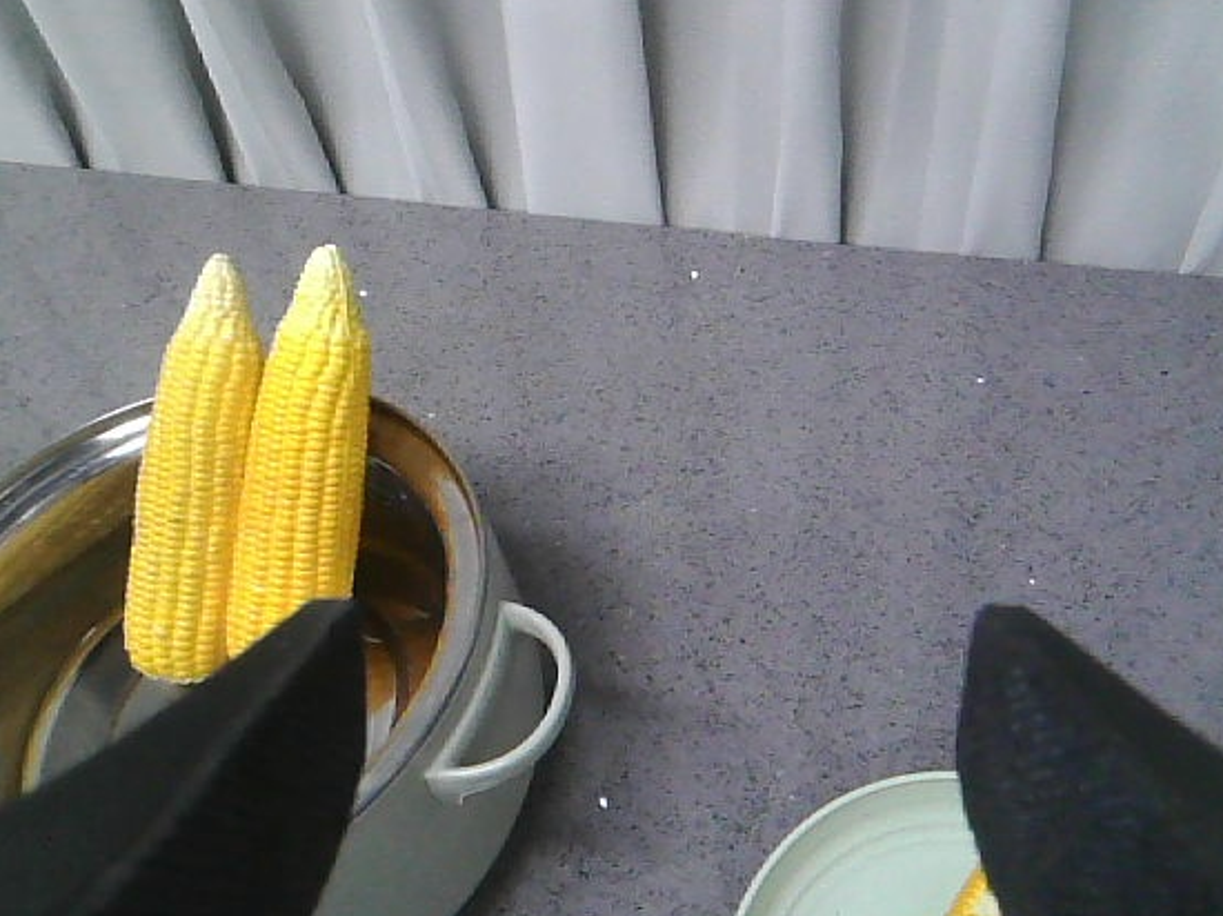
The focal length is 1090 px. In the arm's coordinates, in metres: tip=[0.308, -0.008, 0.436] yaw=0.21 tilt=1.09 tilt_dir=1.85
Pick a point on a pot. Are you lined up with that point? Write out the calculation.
Pot: pixel (463, 721)
Going straight down, the gripper lands: below the image
Offset right in the image: about -0.098 m
Offset up in the image: about 0.113 m
Image right, in the arm's axes = (cos(yaw), sin(yaw)) = (cos(0.21), sin(0.21)) = (0.978, 0.208)
Image up, in the arm's axes = (-sin(yaw), cos(yaw)) = (-0.208, 0.978)
Move = offset right * image right + offset up * image up = -0.098 * (0.978, 0.208) + 0.113 * (-0.208, 0.978) = (-0.119, 0.090) m
Target = tip + move = (0.308, -0.008) + (-0.119, 0.090) = (0.189, 0.082) m
Distance to move = sqrt((-0.119)^2 + 0.090^2) = 0.149 m
Lined up (within 0.02 m)? 0.149 >= 0.02, so no
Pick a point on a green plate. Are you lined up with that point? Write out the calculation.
Green plate: pixel (854, 892)
Going straight down, the gripper lands: below the image
Offset right in the image: about 0.036 m
Offset up in the image: about 0.085 m
Image right, in the arm's axes = (cos(yaw), sin(yaw)) = (cos(0.21), sin(0.21)) = (0.978, 0.208)
Image up, in the arm's axes = (-sin(yaw), cos(yaw)) = (-0.208, 0.978)
Move = offset right * image right + offset up * image up = 0.036 * (0.978, 0.208) + 0.085 * (-0.208, 0.978) = (0.018, 0.091) m
Target = tip + move = (0.308, -0.008) + (0.018, 0.091) = (0.326, 0.083) m
Distance to move = sqrt(0.018^2 + 0.091^2) = 0.093 m
Lined up (within 0.02 m)? 0.093 >= 0.02, so no
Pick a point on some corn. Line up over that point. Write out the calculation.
Corn: pixel (192, 463)
Going straight down, the gripper lands: below the image
Offset right in the image: about -0.217 m
Offset up in the image: about 0.217 m
Image right, in the arm's axes = (cos(yaw), sin(yaw)) = (cos(0.21), sin(0.21)) = (0.978, 0.208)
Image up, in the arm's axes = (-sin(yaw), cos(yaw)) = (-0.208, 0.978)
Move = offset right * image right + offset up * image up = -0.217 * (0.978, 0.208) + 0.217 * (-0.208, 0.978) = (-0.257, 0.167) m
Target = tip + move = (0.308, -0.008) + (-0.257, 0.167) = (0.051, 0.159) m
Distance to move = sqrt((-0.257)^2 + 0.167^2) = 0.306 m
Lined up before moving (within 0.02 m)? 0.306 >= 0.02, so no
